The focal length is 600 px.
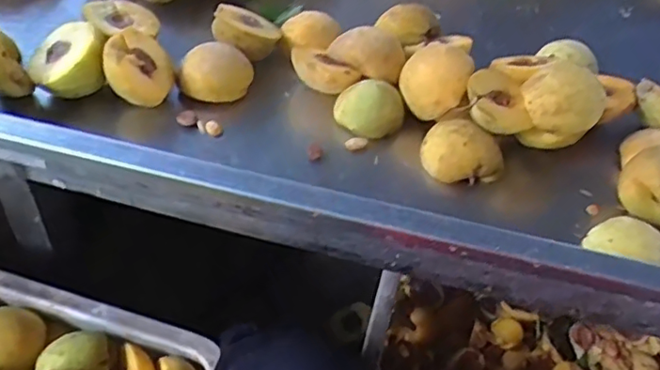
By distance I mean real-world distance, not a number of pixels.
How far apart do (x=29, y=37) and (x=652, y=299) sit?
1.908 ft

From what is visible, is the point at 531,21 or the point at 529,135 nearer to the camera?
the point at 529,135

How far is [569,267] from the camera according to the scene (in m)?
0.377

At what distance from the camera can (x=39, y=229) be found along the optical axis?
0.554 m

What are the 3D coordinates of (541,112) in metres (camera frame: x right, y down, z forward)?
(0.175, -0.060, 0.495)

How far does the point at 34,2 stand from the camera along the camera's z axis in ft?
2.053

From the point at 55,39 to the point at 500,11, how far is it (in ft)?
1.842

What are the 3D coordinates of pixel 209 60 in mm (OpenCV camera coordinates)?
(-105, -109, 521)

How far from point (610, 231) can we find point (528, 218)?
8.7 centimetres

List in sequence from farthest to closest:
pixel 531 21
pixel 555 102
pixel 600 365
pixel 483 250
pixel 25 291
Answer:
1. pixel 531 21
2. pixel 600 365
3. pixel 25 291
4. pixel 555 102
5. pixel 483 250

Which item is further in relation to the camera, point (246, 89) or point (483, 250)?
point (246, 89)

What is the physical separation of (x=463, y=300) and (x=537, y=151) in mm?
192

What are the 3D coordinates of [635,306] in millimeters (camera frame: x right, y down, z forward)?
(208, 83, 408)

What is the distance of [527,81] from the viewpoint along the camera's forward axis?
506 millimetres

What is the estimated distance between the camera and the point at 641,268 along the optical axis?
0.374 meters

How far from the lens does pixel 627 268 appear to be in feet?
1.227

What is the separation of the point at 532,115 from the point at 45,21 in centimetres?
48.3

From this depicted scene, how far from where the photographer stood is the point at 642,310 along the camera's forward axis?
1.359ft

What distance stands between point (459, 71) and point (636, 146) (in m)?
0.165

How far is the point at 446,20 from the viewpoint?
2.700 ft

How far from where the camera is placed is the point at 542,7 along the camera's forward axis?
79.5cm

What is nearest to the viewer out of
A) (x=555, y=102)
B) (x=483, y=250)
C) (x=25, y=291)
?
(x=483, y=250)
